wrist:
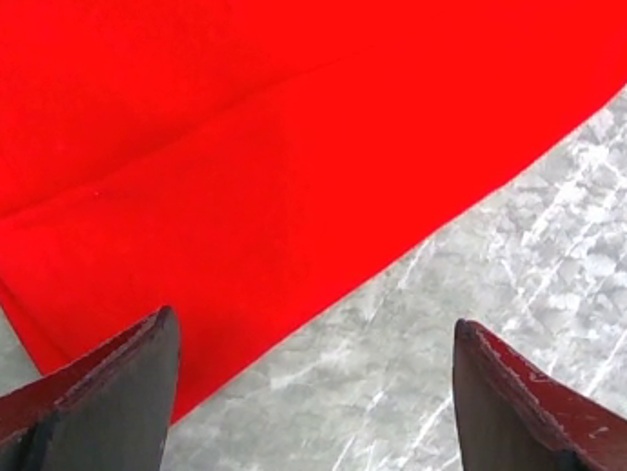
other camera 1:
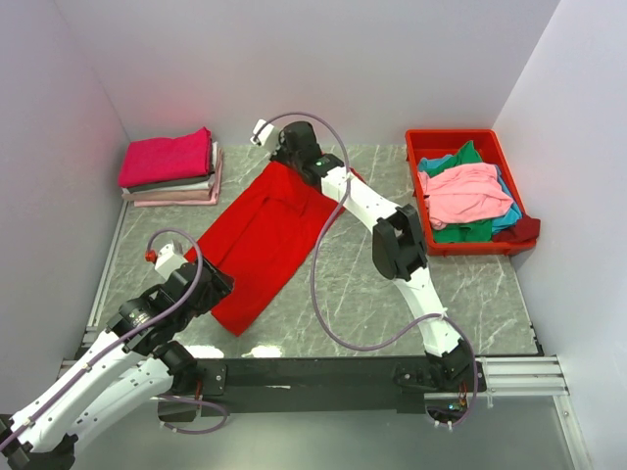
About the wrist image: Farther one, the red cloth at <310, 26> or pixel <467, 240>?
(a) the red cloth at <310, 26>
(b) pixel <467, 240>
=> (b)
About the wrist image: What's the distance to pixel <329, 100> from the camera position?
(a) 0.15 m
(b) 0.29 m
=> (b)
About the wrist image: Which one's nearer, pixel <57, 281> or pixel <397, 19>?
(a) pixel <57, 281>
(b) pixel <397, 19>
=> (a)
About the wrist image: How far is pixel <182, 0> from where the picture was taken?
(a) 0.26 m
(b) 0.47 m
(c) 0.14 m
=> (a)
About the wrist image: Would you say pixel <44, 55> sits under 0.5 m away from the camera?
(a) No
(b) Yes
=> (b)
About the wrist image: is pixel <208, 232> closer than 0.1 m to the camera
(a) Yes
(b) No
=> (b)
